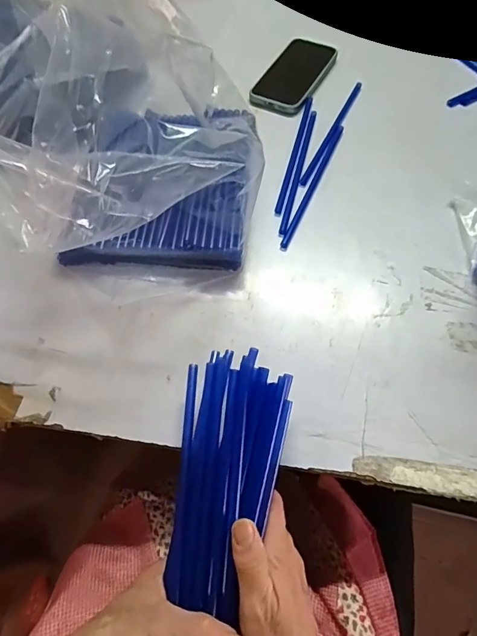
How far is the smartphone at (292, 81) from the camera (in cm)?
60.1
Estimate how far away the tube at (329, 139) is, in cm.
55.5
